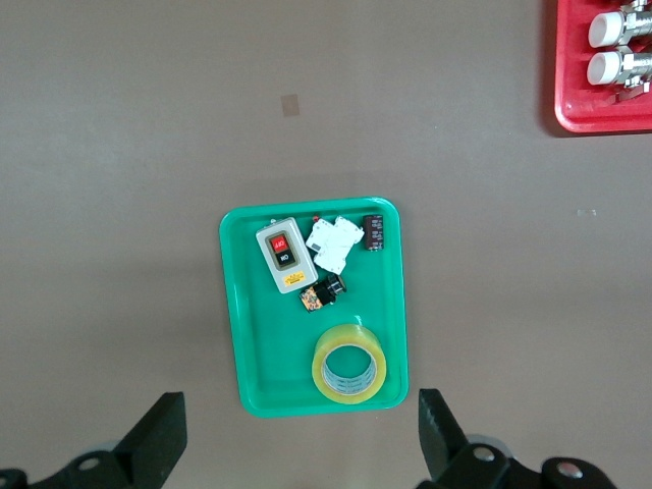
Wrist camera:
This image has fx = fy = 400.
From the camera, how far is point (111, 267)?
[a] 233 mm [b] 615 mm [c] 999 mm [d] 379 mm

b

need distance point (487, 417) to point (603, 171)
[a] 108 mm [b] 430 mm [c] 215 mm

b

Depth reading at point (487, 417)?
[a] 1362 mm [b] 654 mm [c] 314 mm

b

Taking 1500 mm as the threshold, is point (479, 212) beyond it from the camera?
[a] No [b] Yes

a

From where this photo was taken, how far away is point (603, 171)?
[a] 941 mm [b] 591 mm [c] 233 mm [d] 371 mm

b

